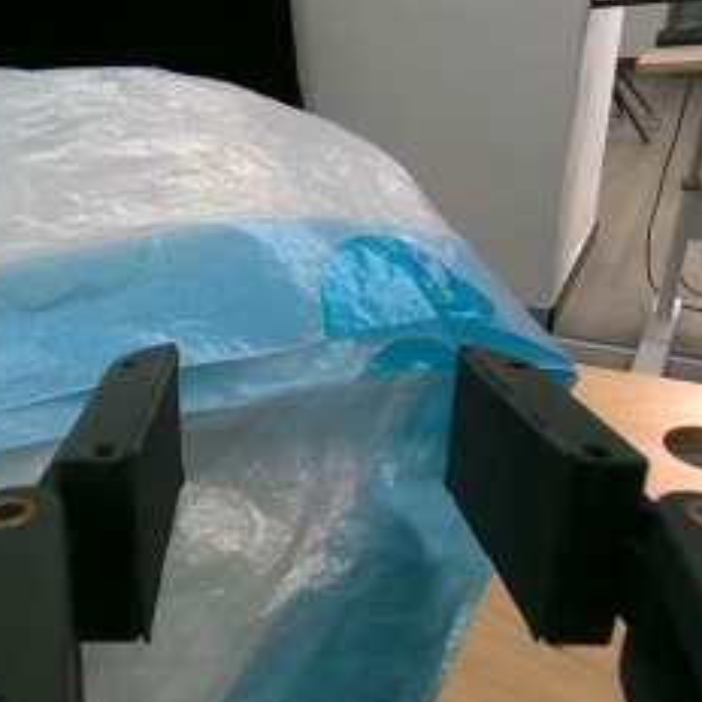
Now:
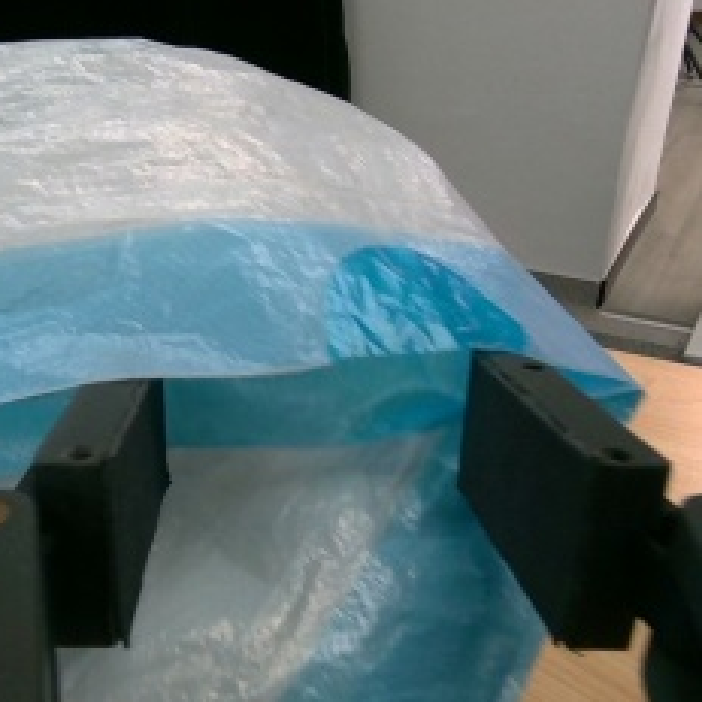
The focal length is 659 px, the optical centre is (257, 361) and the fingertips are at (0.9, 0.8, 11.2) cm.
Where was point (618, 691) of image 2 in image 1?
[578, 662]
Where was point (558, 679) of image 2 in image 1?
[513, 649]
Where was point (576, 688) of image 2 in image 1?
[531, 656]
